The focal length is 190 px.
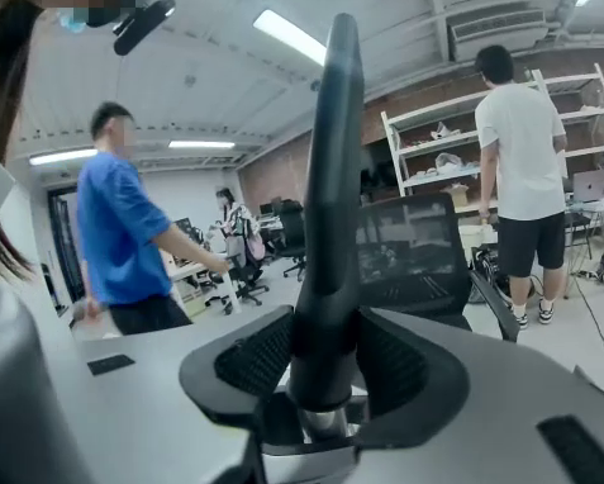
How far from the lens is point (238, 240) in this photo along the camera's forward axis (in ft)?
7.84

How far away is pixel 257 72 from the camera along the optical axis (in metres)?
1.85

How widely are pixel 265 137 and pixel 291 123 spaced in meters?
0.90

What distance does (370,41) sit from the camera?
1595mm

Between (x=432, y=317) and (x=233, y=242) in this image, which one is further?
(x=233, y=242)

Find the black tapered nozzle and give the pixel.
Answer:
(328, 203)

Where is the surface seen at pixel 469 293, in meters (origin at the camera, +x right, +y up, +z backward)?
(0.657, -0.229, -0.602)

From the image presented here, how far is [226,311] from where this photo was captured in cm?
243.3

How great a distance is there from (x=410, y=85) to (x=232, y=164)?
5095 millimetres

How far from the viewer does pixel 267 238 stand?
442.5 cm

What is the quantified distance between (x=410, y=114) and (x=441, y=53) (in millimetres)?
1355

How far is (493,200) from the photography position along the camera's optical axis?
67.65 inches

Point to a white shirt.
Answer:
(523, 157)

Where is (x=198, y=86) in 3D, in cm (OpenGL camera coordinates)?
(-152.9, 208.8, -203.9)

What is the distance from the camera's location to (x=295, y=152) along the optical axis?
4.15 meters

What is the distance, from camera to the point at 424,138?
233.7cm

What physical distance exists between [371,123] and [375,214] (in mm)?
2937

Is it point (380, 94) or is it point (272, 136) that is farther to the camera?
point (272, 136)
